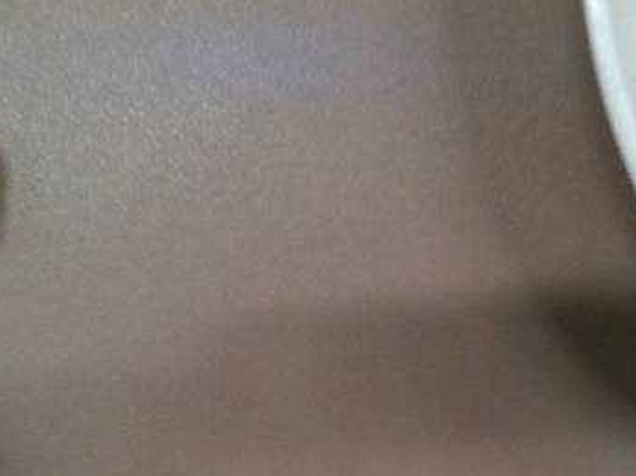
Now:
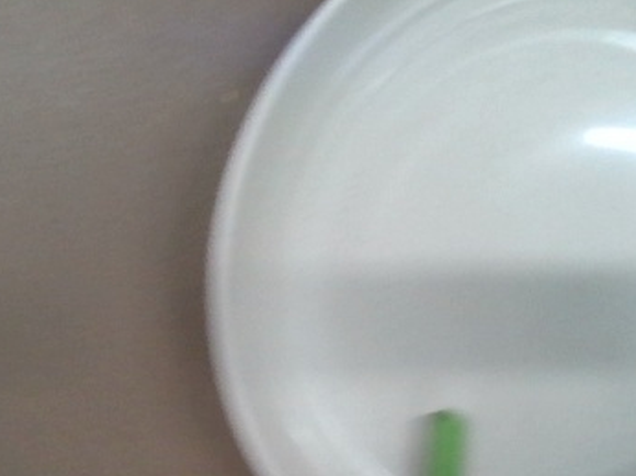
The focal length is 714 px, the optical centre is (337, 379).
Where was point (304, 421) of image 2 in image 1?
out of view
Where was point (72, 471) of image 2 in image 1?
[301, 326]
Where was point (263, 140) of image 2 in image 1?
out of view
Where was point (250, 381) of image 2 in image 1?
out of view
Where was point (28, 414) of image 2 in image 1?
[232, 237]
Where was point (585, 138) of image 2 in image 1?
out of view
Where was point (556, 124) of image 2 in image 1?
out of view
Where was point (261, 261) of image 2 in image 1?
out of view
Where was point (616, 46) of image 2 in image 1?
out of view
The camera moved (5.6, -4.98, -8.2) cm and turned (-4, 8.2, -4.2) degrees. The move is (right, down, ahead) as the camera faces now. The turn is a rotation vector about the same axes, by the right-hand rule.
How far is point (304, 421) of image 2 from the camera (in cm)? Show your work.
Same point in image 1: out of view, so can't triangulate
Depth by eye ~ 20.1 cm
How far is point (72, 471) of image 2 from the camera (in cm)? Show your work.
Same point in image 1: (301, 326)
Lens distortion: small
With the camera's turn undone = (301, 326) rotated by (4, -8.2, 4.2) degrees = (202, 268)
Shift in y = 268 - 471 = -203 px
Pixels from centre = 268 - 379 = -111 px
Depth = (focal length * move down - pixels from centre * move ahead) / shift = (714 * (-4.98) - (-111) * (-8.2)) / (-203) = (-3555.72 - 910.2) / (-203) = -4465.92 / (-203) = 22.0 cm
